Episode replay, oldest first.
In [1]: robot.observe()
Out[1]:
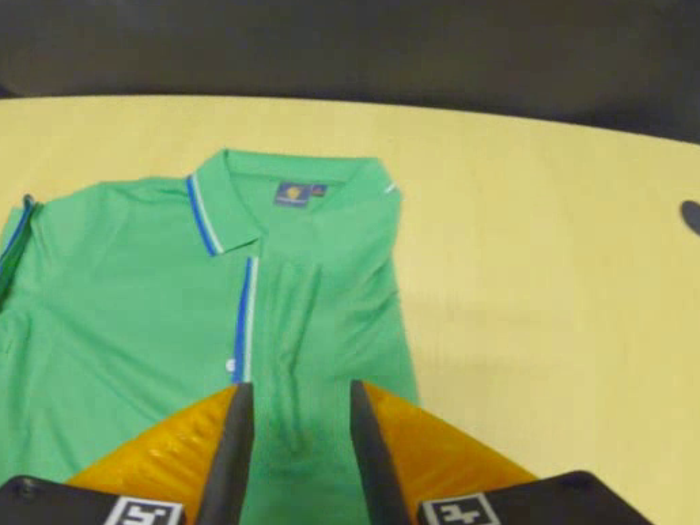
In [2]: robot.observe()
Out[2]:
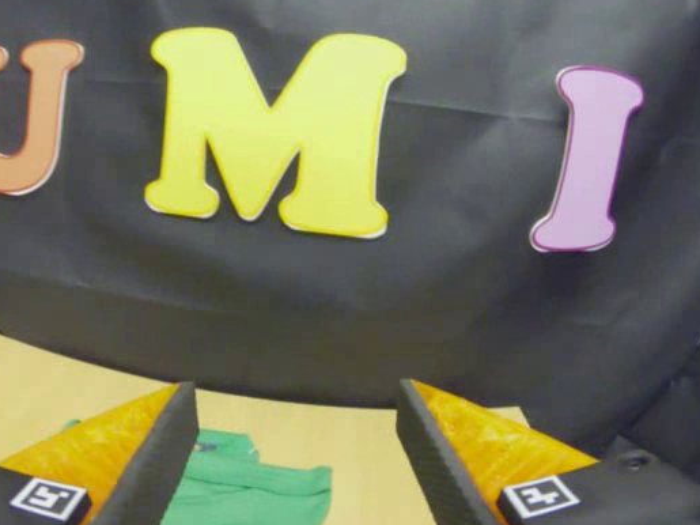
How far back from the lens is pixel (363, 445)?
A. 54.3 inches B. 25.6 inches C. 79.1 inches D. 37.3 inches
B
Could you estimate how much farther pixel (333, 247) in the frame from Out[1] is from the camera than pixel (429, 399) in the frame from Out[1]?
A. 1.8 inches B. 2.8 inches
B
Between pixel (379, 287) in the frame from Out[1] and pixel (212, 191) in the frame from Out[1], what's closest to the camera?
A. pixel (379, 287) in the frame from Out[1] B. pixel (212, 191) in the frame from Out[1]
A
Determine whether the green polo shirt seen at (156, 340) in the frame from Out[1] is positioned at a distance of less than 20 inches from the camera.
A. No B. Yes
B
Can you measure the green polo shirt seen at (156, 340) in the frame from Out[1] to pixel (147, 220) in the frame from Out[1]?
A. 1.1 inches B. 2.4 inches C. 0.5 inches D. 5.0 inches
D
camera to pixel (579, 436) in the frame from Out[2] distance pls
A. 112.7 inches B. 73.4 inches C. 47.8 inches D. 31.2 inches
D
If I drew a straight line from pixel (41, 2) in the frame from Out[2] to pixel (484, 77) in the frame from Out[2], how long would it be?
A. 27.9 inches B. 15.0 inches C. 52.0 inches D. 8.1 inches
A
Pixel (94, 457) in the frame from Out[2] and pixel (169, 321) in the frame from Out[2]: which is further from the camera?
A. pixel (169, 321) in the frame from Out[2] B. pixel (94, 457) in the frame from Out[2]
A
